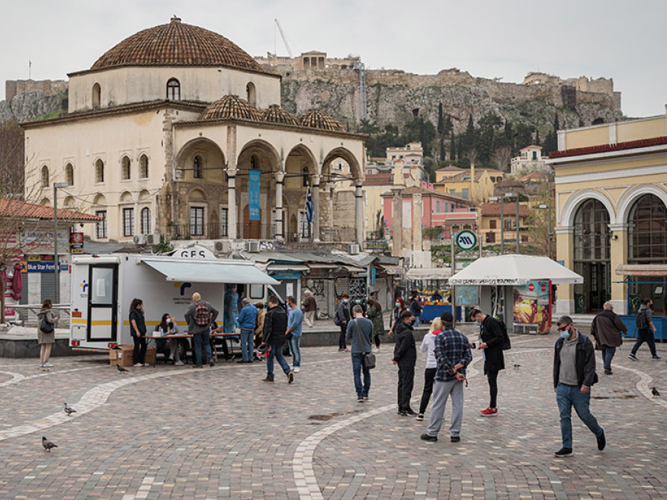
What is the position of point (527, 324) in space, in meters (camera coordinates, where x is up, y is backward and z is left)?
(-2.58, -35.46, -6.73)

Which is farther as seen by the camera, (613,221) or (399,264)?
(399,264)

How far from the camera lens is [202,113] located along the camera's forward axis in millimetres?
50169

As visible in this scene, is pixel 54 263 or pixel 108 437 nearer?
pixel 108 437

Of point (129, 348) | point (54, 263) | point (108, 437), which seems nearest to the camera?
point (108, 437)

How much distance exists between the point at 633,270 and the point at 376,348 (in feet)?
44.7

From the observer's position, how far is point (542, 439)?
12370 millimetres

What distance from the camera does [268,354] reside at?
18.6 metres

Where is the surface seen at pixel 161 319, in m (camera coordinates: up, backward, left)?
(-1.57, -22.79, 3.87)

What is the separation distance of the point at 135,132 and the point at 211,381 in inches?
1343

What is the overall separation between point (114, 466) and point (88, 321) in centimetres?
1222

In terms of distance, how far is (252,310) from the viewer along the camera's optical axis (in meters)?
22.0

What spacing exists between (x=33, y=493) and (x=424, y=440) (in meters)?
4.93

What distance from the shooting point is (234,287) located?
25961mm

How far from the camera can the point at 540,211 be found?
7370 centimetres

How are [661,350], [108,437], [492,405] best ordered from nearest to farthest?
[108,437] < [492,405] < [661,350]

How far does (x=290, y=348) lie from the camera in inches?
909

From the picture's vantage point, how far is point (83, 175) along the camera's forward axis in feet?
174

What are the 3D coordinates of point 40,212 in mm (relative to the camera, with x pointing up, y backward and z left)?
(1550, -41405, 12053)

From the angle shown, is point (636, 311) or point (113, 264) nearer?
point (113, 264)

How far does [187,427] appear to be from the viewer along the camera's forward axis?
1302 centimetres

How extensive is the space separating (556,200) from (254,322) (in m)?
23.8

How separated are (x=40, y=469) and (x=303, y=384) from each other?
339 inches
